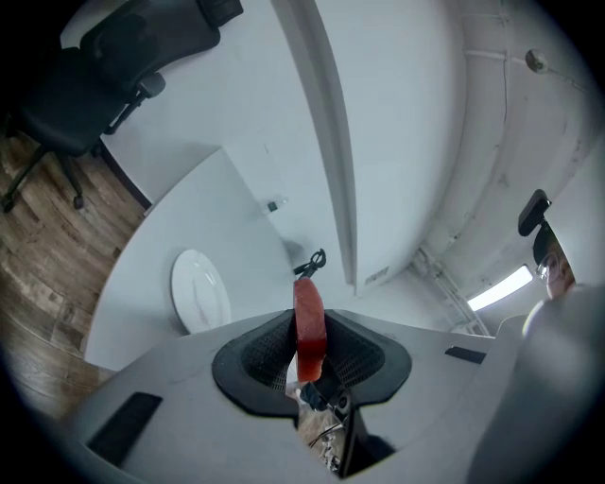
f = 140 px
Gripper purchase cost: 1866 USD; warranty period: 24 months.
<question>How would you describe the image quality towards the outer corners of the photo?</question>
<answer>Dark and heavily vignetted</answer>
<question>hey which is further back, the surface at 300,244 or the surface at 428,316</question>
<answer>the surface at 428,316</answer>
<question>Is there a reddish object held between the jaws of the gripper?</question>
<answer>Yes, a reddish object is held between the gripper's jaws.</answer>
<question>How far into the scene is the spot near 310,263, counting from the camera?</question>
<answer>1.2 m</answer>
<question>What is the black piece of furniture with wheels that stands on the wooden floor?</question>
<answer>Chair</answer>
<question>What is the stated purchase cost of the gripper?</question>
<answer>The stated purchase cost of the gripper is 1866 USD.</answer>
